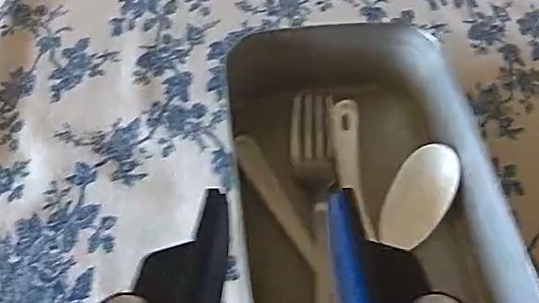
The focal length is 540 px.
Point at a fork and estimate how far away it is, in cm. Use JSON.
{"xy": [308, 140], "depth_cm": 31.0}
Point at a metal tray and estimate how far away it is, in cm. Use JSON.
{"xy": [494, 203], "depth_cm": 23.8}
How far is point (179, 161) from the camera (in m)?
0.301
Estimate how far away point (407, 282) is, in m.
0.087
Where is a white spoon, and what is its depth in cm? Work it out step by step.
Location: (423, 183)
Endpoints: (391, 183), (449, 210)
Span in pixels = sqrt((449 - 391)**2 + (210 - 183)**2) = 64 px
Physical span ~ 3.4 cm
Distance from the camera = focal length * physical span / span in pixels = 540 * 3.4 / 64 = 28.7 cm
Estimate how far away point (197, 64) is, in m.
0.352
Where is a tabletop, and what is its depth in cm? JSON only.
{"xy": [72, 35], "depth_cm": 36.7}
